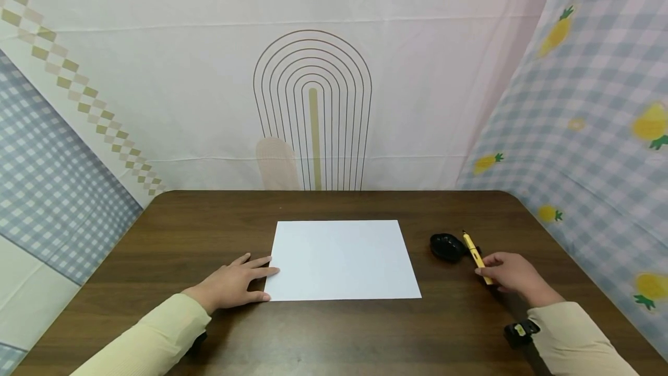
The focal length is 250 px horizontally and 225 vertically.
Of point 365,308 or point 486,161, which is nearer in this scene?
point 365,308

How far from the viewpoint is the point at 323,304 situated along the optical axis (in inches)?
18.08

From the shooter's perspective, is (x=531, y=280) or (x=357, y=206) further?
(x=357, y=206)

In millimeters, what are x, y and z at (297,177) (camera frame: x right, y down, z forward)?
(-95, -32, 682)

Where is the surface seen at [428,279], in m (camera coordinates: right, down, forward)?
(0.192, 0.202, 0.498)

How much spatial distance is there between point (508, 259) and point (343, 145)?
41.9 cm

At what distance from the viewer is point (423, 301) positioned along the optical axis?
45.9 centimetres

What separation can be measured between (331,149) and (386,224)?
0.811 ft

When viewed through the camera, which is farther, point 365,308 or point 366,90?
point 366,90

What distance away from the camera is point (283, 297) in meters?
0.47

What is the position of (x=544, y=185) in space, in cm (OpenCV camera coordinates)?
(55.2, -0.9, 64.7)

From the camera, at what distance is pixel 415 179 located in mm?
694

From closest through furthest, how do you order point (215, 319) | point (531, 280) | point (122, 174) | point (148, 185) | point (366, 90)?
point (531, 280) → point (215, 319) → point (366, 90) → point (122, 174) → point (148, 185)

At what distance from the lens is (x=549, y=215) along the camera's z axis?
0.63m

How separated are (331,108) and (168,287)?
0.52 metres

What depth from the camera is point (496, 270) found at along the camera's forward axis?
432 mm

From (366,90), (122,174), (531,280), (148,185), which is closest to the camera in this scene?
(531,280)

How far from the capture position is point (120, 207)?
2.071 ft

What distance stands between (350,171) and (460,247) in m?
0.33

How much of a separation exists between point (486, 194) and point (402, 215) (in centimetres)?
27.1

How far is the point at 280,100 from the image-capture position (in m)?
0.53

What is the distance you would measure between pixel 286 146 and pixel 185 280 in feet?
1.25

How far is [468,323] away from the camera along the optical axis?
1.408ft
